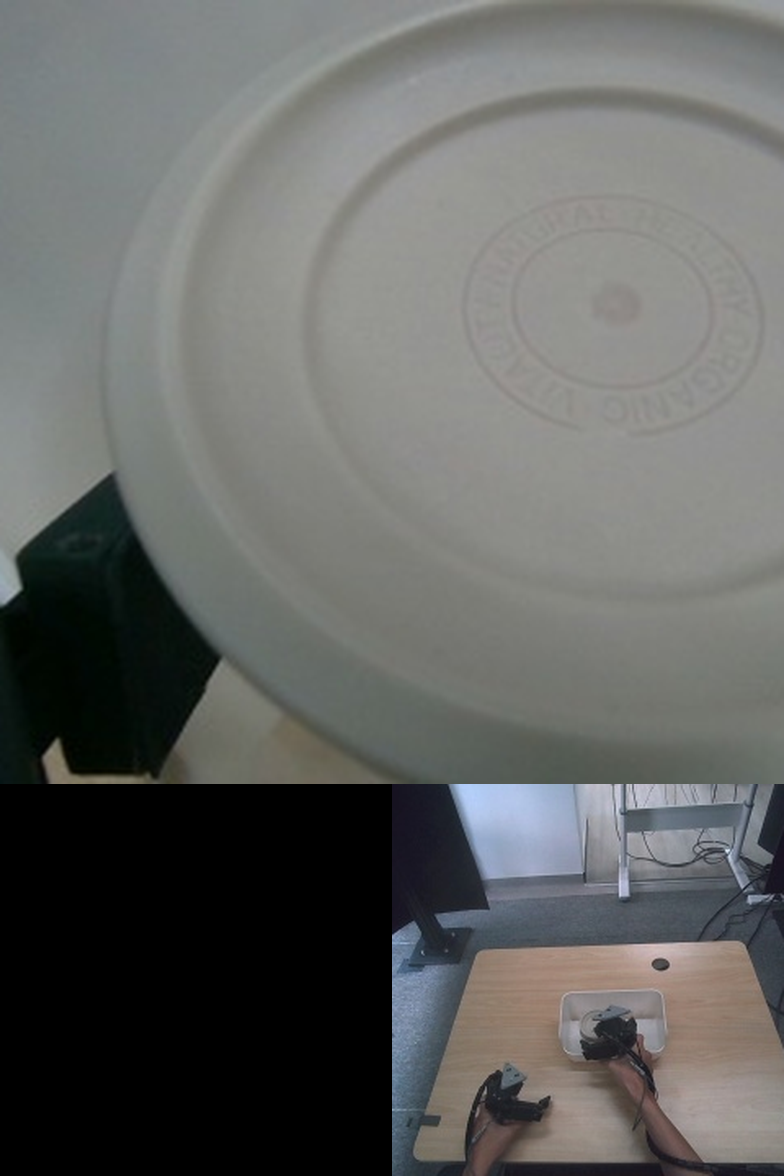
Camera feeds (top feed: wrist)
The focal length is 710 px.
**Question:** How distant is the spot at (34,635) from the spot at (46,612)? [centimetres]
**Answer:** Around 0.3 centimetres

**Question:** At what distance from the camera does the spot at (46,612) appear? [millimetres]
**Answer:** Around 76 millimetres

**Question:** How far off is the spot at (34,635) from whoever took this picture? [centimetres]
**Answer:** Around 7.7 centimetres

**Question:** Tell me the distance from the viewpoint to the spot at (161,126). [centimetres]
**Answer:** Around 11.2 centimetres

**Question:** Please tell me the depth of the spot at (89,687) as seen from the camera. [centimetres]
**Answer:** Around 7.8 centimetres

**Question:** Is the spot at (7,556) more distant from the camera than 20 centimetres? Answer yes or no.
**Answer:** No

